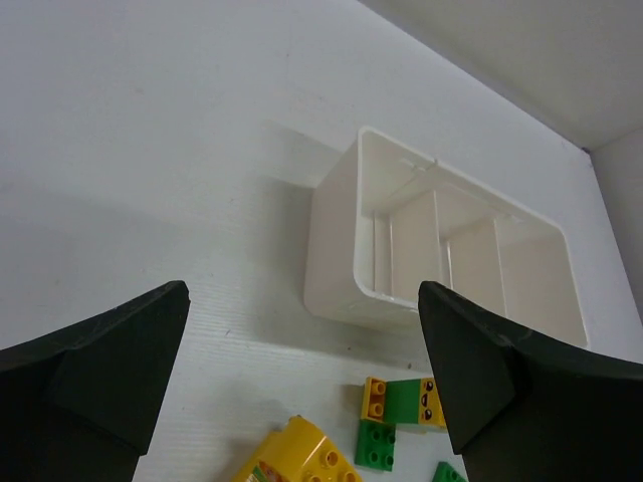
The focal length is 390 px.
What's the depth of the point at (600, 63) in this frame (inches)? It's 26.3 in away.
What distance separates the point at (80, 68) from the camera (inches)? 11.7 in or so.
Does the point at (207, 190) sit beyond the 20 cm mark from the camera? yes
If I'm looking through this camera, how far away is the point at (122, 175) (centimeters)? Roughly 28.7 cm from the viewpoint.
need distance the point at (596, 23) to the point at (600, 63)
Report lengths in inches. It's about 3.5 in.
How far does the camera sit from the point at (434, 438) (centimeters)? Maybe 35.8 cm.
